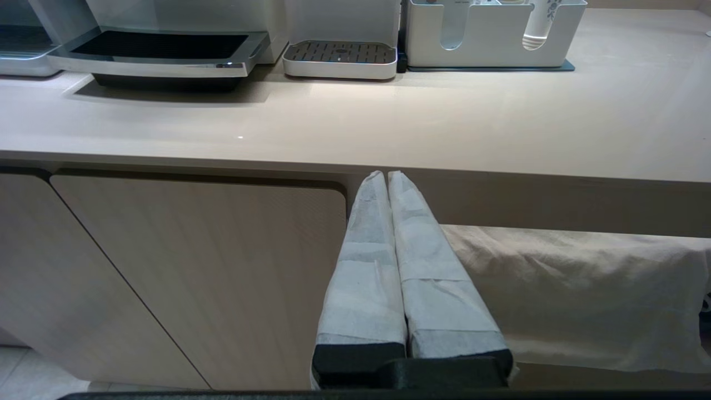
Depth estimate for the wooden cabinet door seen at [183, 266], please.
Approximately 604mm.

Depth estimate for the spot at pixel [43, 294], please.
Approximately 731mm.

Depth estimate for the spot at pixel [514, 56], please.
Approximately 614mm.

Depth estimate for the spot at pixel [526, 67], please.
Approximately 627mm.

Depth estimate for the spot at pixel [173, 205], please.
Approximately 498mm.

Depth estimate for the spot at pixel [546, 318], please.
Approximately 772mm.

